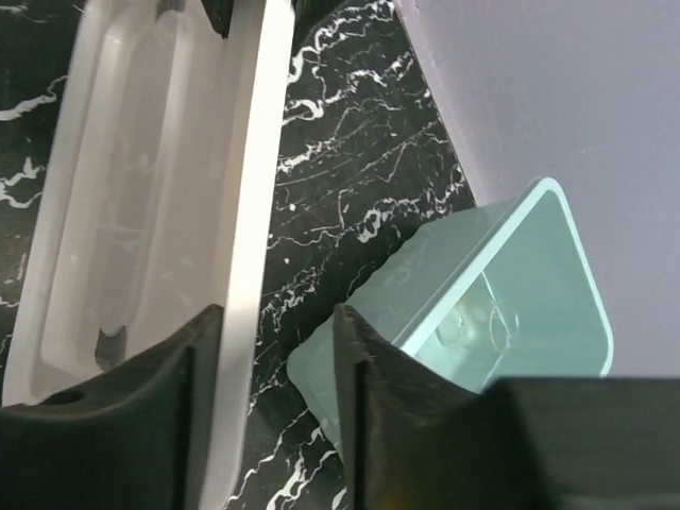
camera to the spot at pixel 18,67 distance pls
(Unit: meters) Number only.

0.28

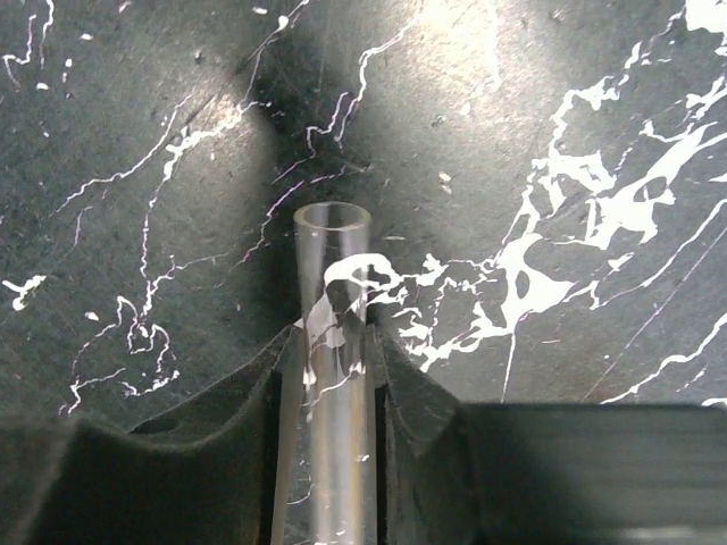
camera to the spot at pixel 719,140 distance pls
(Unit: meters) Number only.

0.13

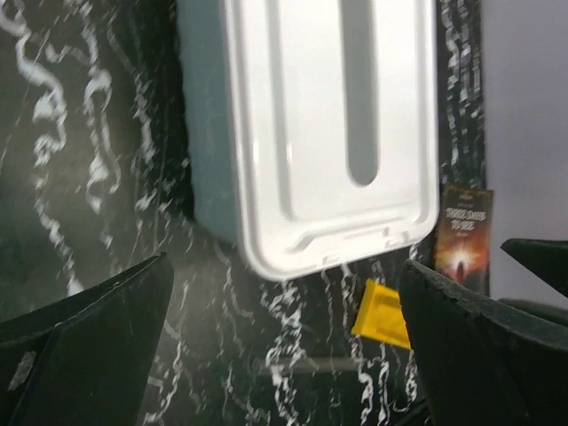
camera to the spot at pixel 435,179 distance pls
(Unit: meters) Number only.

0.36

